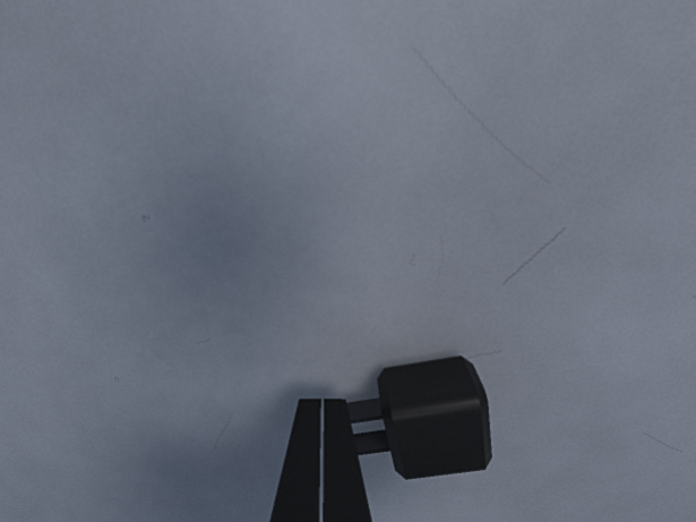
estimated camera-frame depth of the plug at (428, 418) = 3.9 inches
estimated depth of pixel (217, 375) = 4.5 inches
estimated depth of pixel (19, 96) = 3.2 inches
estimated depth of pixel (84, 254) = 3.8 inches
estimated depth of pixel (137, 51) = 3.1 inches
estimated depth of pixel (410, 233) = 3.8 inches
